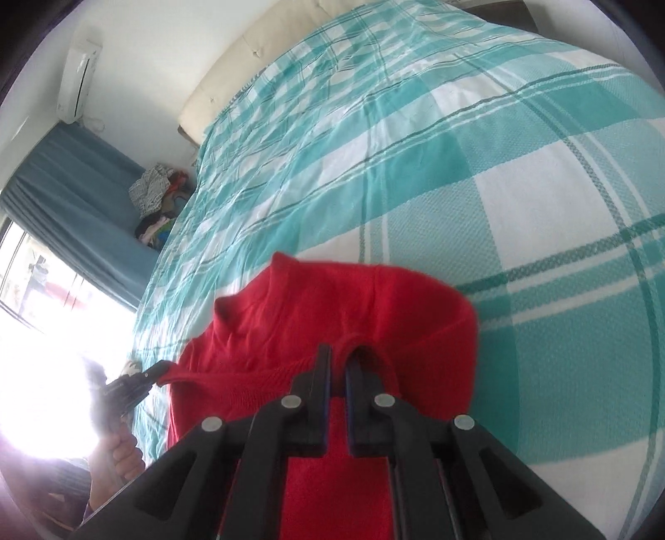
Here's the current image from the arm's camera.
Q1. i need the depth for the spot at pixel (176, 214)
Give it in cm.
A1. I'd estimate 187.8 cm.

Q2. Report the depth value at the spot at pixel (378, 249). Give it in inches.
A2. Looks like 7.1 in.

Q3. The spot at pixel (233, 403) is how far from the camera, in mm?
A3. Its depth is about 197 mm.

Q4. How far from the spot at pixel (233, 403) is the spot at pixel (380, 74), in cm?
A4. They're about 57.8 cm apart.

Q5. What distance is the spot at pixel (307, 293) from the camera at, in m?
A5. The depth is 0.191 m.

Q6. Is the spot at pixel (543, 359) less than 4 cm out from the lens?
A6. no

